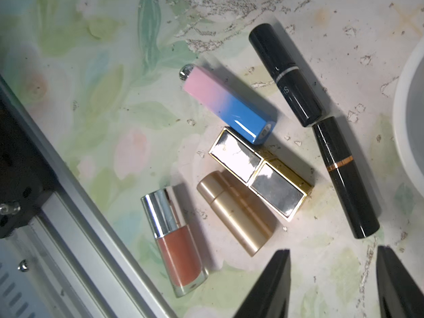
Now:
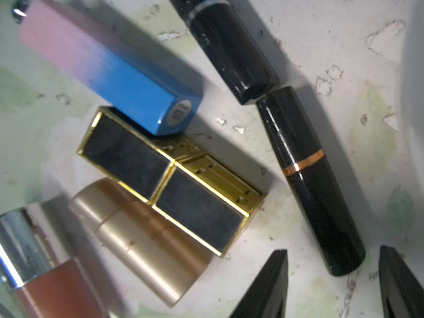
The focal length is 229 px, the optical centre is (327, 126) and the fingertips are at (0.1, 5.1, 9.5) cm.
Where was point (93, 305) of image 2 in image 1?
[196, 257]
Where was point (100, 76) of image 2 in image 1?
[224, 109]
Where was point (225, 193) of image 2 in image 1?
[292, 181]
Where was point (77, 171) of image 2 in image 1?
[193, 167]
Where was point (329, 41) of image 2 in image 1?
[357, 88]
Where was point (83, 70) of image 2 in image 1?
[216, 106]
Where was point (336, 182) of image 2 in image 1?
[360, 178]
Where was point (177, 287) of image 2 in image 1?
[256, 243]
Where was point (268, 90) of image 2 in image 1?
[319, 119]
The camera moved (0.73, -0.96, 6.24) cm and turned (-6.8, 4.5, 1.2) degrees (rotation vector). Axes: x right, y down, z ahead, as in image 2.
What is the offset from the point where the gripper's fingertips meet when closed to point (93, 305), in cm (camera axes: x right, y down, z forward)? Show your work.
Same point in image 1: (196, 257)
Lens distortion: small
Without the rotation = (196, 257) rotated by (6.8, -4.5, -1.2) degrees = (182, 231)
Disparity in x = 182 - 93 = 89 px
Pixels from centre = 182 - 327 = -145 px
Depth = (focal length * move right - pixels from centre * move ahead) / disparity = (229 * 0.73 - (-145) * 6.24) / 89 = (167.17 - (-904.8)) / 89 = 1071.97 / 89 = 12.0 cm
Right of the camera ~ -12.3 cm
Down from the camera ~ 8.7 cm
From the fingertips = (right, down, depth) - fingertips = (-12.3, 8.7, 12.0) - (0.1, 5.1, 9.5) = (-12.4, 3.6, 2.5) cm
Is that point where the fingertips would close? no
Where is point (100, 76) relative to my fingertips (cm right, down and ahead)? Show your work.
Same point in image 1: (224, 109)
Lens distortion: small
Without the rotation = (224, 109) rotated by (6.8, -4.5, -1.2) degrees = (199, 83)
Disparity in x = 199 - 100 = 99 px
Pixels from centre = 199 - 327 = -128 px
Depth = (focal length * move right - pixels from centre * move ahead) / disparity = (229 * 0.73 - (-128) * 6.24) / 99 = (167.17 - (-798.72)) / 99 = 965.89 / 99 = 9.8 cm
Right of the camera = (x - centre x) * depth / focal length = (100 - 327) * 9.8 / 229 = -9.7 cm
Down from the camera = (y - centre y) * depth / focal length = (76 - 126) * 9.8 / 229 = -2.1 cm
From the fingertips = (right, down, depth) - fingertips = (-9.7, -2.1, 9.8) - (0.1, 5.1, 9.5) = (-9.8, -7.2, 0.3) cm
Is that point where the fingertips would close? no
